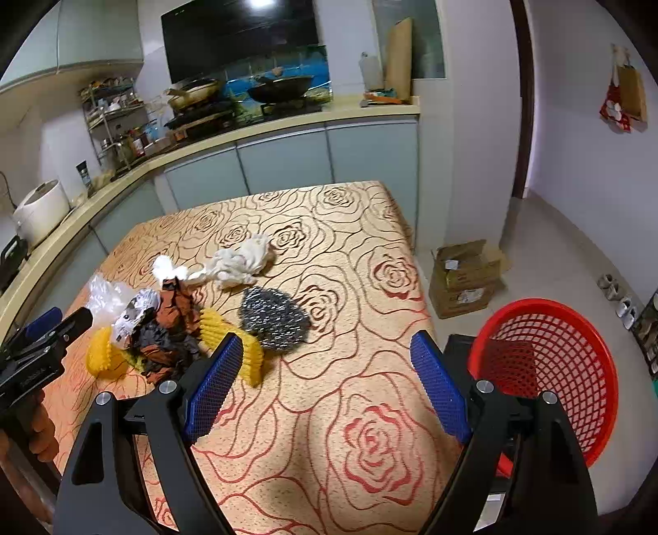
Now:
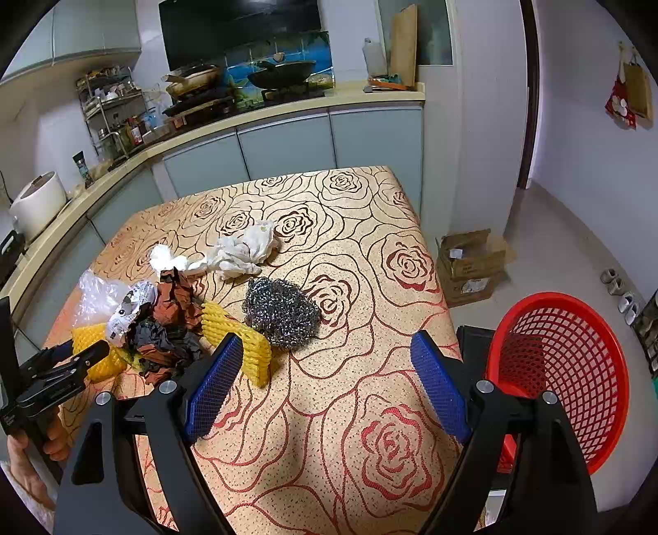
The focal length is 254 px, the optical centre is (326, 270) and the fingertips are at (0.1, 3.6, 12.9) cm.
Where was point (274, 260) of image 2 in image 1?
[269, 271]
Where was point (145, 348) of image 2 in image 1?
[148, 349]
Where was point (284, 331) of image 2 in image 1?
[275, 335]
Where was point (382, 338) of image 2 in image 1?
[366, 343]
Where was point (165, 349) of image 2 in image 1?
[167, 349]
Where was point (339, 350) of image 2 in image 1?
[326, 353]
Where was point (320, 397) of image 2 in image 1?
[308, 396]
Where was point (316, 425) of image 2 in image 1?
[302, 421]
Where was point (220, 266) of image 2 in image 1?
[218, 276]
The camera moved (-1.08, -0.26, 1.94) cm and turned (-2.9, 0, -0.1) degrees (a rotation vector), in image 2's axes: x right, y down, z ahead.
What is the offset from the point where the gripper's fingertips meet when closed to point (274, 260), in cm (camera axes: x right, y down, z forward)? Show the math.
In image 1: (269, 271)
Lens distortion: small
With the camera's turn undone = (269, 271) rotated by (2.9, 0, 0.1) degrees = (269, 258)
Shift in x = 269 - 274 = -5 px, too small to triangulate
Estimated depth ~ 29.3 cm
Right of the camera ~ -6.2 cm
Down from the camera ~ -1.1 cm
Offset = (right, down, depth) - fingertips = (-6.2, -1.1, 29.3) - (0.1, 3.6, 12.9) = (-6.3, -4.7, 16.4) cm
If I closed now, would that point be between the fingertips? no
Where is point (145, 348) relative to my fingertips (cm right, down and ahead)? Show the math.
In image 1: (148, 349)
Lens distortion: too large to triangulate
Estimated depth ~ 14.8 cm
Right of the camera ~ -13.7 cm
Down from the camera ~ 5.9 cm
Offset = (right, down, depth) - fingertips = (-13.7, 5.9, 14.8) - (0.1, 3.6, 12.9) = (-13.8, 2.3, 1.9) cm
If I closed now, would that point be between the fingertips? no
